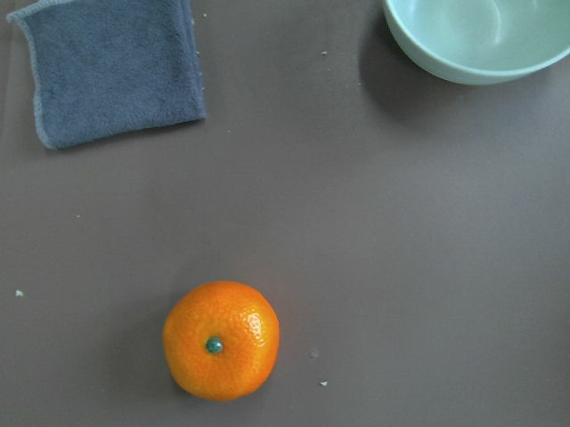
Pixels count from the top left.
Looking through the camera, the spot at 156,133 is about 12.1 in away.
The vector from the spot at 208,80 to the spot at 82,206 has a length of 5.2 in.
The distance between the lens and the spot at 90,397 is 11.3 in.
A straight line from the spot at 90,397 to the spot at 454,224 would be 11.1 in long.
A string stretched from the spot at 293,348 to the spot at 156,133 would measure 7.3 in.
